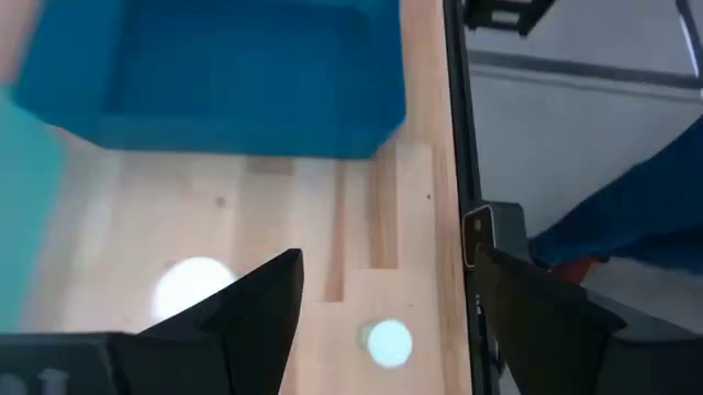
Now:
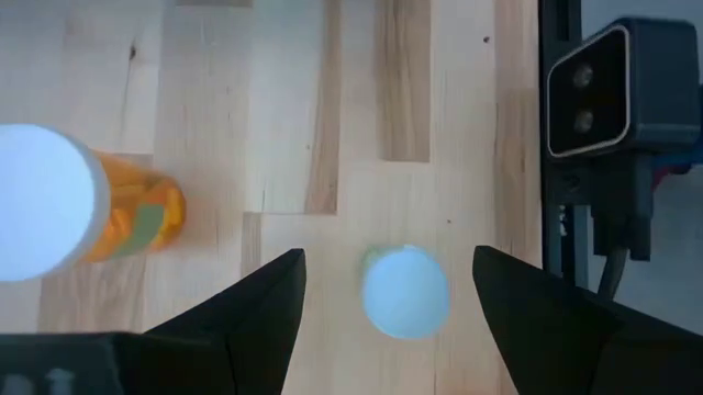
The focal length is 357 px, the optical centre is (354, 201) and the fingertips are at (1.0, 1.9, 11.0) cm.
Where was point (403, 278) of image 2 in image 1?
[388, 336]
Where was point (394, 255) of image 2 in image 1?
[380, 324]
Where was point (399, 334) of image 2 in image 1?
[389, 362]
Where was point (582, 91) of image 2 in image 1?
[478, 232]
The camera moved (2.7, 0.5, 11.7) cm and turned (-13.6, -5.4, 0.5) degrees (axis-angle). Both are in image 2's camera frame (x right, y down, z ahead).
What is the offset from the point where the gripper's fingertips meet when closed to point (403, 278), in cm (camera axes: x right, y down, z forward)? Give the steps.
In image 1: (388, 336)
Lens distortion: small
With the camera's turn undone = (388, 336) rotated by (13.6, 5.4, -0.5) degrees = (420, 246)
Parallax in y = 246 - 278 = -32 px
Pixels from centre = 246 - 201 = 45 px
Depth = (focal length · move down - pixels from centre · move ahead) / parallax = (357 · 0.5 - 45 · 11.7) / (-32) = (178.5 - 526.5) / (-32) = -348 / (-32) = 10.9 cm
Right of the camera = (x - centre x) · depth / focal length = (403 - 354) · 10.9 / 357 = 1.5 cm
Down from the camera = (y - centre y) · depth / focal length = (278 - 201) · 10.9 / 357 = 2.4 cm
From the fingertips = (right, down, depth) - fingertips = (1.5, 2.4, 10.9) - (1.0, 1.9, 11.0) = (0.5, 0.5, -0.1) cm
Between the fingers? yes
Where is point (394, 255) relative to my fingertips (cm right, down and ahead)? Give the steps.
In image 1: (380, 324)
Lens distortion: small
With the camera's turn undone = (380, 324) rotated by (13.6, 5.4, -0.5) degrees = (413, 235)
Parallax in y = 235 - 255 = -20 px
Pixels from centre = 235 - 201 = 34 px
Depth = (focal length · move down - pixels from centre · move ahead) / parallax = (357 · 0.5 - 34 · 11.7) / (-20) = (178.5 - 397.8) / (-20) = -219.3 / (-20) = 11.0 cm
Right of the camera = (x - centre x) · depth / focal length = (394 - 354) · 11.0 / 357 = 1.2 cm
Down from the camera = (y - centre y) · depth / focal length = (255 - 201) · 11.0 / 357 = 1.7 cm
From the fingertips = (right, down, depth) - fingertips = (1.2, 1.7, 11.0) - (1.0, 1.9, 11.0) = (0.2, -0.2, 0.0) cm
Between the fingers? yes
